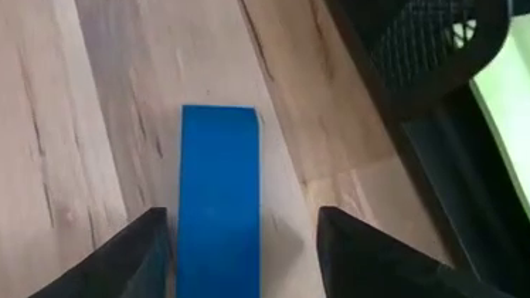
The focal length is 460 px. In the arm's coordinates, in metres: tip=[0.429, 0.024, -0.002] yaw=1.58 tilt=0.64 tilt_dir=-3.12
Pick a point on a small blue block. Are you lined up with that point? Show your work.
Small blue block: at (218, 205)
Where the gripper would land, going straight down: (248, 225)
Gap right in the picture ≈ -0.007 m
Gap up in the picture ≈ 0.004 m
Picture right, in the arm's axes = (cos(yaw), sin(yaw)) = (cos(1.58), sin(1.58)) = (-0.009, 1.000)
Picture up, in the arm's axes = (-sin(yaw), cos(yaw)) = (-1.000, -0.009)
Move = gap right × picture right + gap up × picture up = -0.007 × (-0.009, 1.000) + 0.004 × (-1.000, -0.009) = (-0.004, -0.007) m
Goal = tip + move = (0.429, 0.024) + (-0.004, -0.007) = (0.425, 0.017) m
Length of the move = √((-0.004)² + (-0.007)²) = 0.008 m
Lined up (within 0.02 m)? 0.008 < 0.02, so yes
